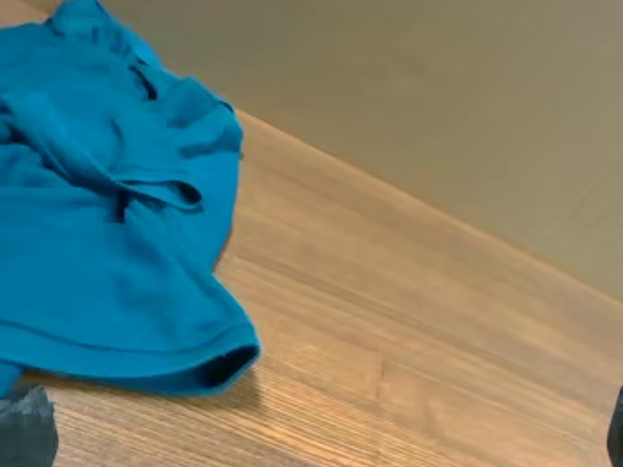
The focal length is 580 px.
required lateral move for the garment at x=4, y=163: left
axial distance tip to the garment: 24.0 centimetres
